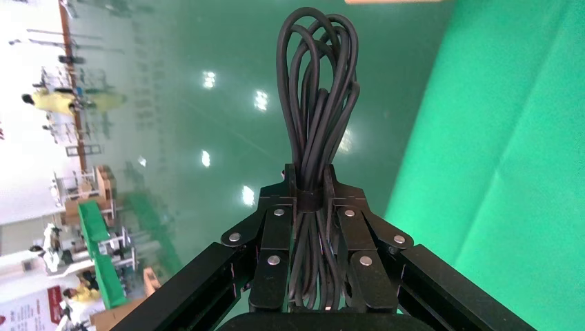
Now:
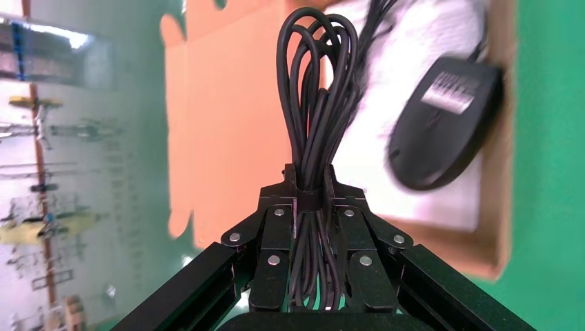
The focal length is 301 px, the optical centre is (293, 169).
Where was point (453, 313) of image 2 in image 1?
on the gripper
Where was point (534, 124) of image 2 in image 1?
out of view
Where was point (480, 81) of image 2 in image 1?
out of view
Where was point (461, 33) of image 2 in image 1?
out of view
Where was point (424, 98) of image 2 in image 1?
out of view
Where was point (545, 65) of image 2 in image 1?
out of view
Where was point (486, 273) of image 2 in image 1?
out of view
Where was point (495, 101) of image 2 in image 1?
out of view
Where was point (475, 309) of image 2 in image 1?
on the gripper
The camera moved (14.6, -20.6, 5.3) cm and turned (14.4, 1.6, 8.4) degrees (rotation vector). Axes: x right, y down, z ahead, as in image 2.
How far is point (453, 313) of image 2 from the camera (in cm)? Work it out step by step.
Match in image 1: it moves with the camera, so can't triangulate
Depth by eye ~ 8.5 cm
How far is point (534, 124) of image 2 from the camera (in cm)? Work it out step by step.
Match in image 1: out of view, so can't triangulate
Depth by eye ~ 19.4 cm
